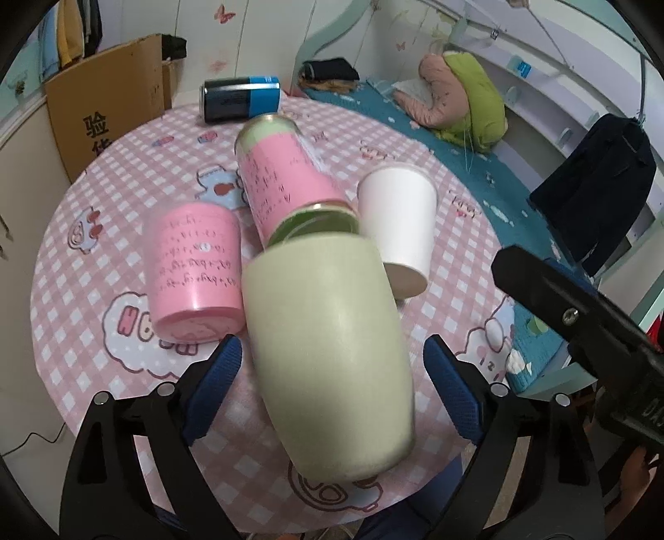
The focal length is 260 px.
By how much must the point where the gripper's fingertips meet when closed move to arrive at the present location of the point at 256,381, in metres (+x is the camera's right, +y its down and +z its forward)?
(-0.047, 0.036, 0.010)

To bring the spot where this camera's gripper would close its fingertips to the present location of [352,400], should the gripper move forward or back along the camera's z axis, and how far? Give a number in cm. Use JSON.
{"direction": "back", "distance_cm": 4.1}

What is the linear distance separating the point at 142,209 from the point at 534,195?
1.569 meters

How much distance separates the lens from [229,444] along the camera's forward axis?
0.371 feet

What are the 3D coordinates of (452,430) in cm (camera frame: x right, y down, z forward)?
(8.7, 11.9, 14.3)

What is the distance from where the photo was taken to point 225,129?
0.292 m

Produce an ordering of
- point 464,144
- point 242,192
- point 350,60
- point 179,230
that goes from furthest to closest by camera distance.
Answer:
1. point 350,60
2. point 464,144
3. point 242,192
4. point 179,230

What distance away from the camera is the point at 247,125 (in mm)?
197

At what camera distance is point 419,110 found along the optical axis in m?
1.221

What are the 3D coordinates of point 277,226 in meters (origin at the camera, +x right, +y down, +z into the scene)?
(-0.032, -0.024, 0.144)

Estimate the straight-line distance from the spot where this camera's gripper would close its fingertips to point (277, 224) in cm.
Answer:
6.9

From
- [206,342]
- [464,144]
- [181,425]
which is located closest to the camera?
[181,425]

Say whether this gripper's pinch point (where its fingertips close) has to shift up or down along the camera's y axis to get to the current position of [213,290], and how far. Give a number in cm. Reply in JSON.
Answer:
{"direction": "up", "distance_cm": 2.4}

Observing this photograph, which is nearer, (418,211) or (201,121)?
(418,211)

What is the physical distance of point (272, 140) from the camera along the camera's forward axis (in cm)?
17.5

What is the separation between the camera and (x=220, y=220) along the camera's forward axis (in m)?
0.135

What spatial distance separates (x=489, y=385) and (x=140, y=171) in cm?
34.8

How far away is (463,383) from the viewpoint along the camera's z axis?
0.075 m

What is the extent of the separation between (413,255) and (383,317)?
0.062 meters

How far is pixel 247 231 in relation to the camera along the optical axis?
0.664ft

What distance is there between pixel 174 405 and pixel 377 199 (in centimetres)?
17.2

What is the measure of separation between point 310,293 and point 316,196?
0.069 metres

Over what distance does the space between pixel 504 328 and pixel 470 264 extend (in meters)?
0.078

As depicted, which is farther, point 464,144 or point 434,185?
point 464,144

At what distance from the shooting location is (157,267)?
0.369 ft

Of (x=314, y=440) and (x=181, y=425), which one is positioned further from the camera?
(x=314, y=440)

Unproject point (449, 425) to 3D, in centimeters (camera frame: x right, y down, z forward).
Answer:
(8.5, 11.5, 14.5)
